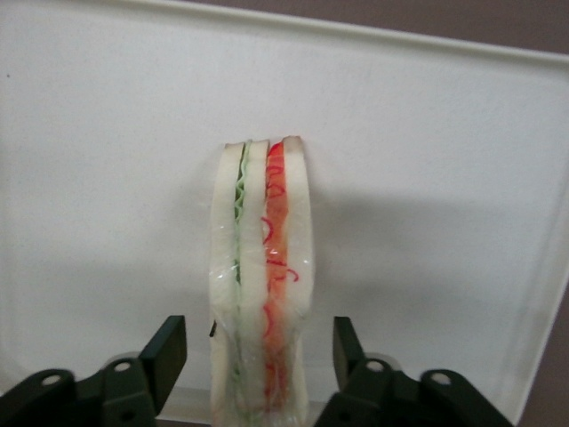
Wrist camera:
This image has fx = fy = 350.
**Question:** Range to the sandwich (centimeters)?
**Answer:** 15.8 centimeters

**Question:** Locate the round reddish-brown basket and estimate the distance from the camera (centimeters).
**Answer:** no round reddish-brown basket visible

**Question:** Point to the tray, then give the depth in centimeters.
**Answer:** <428, 177>, 21.2 centimeters

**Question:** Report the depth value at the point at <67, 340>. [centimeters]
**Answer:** 23.9 centimeters

